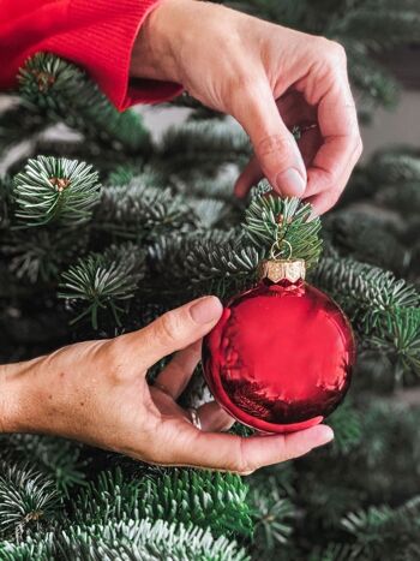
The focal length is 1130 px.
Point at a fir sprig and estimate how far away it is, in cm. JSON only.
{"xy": [169, 500], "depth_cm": 51.6}
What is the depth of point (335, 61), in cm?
58.6
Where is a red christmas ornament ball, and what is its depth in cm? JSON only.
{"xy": [280, 357], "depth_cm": 48.1}
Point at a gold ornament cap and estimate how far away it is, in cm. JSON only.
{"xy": [282, 269], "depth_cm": 50.5}
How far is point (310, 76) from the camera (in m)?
0.593
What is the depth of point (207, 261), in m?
0.583
